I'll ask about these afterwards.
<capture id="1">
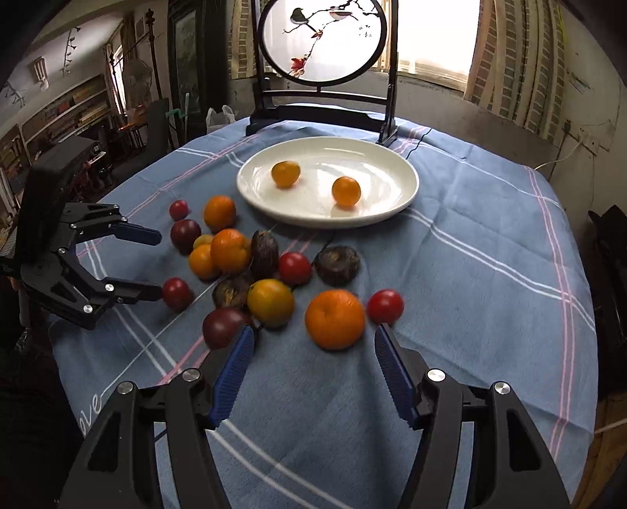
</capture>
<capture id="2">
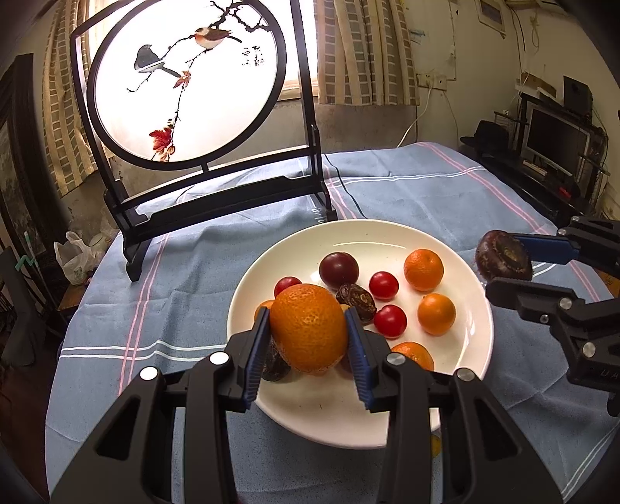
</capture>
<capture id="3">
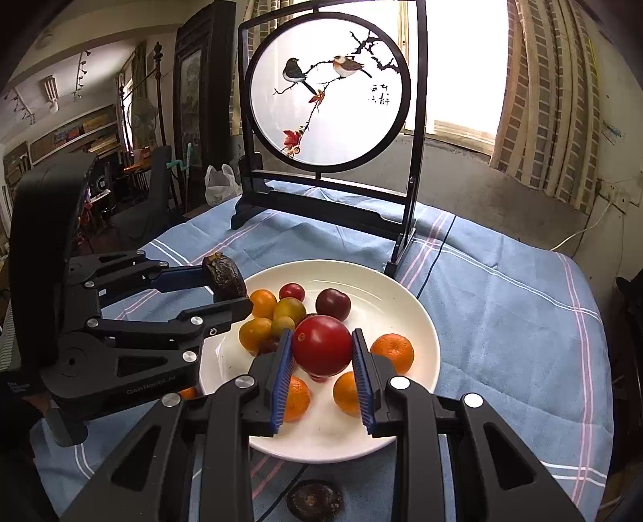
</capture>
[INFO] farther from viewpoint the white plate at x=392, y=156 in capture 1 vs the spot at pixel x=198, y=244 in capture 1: The white plate at x=392, y=156 in capture 1
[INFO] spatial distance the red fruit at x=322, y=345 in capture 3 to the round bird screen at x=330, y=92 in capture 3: 38 cm
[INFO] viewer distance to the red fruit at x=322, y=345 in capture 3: 10 cm
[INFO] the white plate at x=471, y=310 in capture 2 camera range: 19 cm
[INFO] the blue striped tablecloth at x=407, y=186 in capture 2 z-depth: 43 cm
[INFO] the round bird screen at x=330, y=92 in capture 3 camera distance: 32 cm
